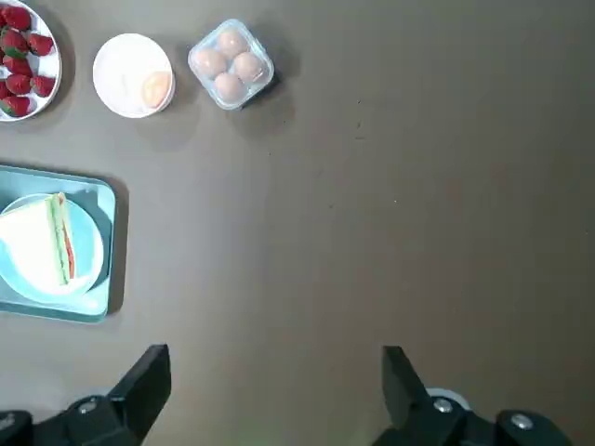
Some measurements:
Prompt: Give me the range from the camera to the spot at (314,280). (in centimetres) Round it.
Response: The camera is 61 cm from the spot at (314,280).

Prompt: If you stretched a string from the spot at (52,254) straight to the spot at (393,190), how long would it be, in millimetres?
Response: 556 mm

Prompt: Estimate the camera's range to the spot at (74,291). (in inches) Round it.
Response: Depth: 24 in.

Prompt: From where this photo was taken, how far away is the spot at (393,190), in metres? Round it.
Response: 0.59 m or so.

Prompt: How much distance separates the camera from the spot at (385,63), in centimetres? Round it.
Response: I'd say 56 cm.

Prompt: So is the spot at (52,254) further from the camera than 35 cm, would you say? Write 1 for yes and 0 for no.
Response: 1

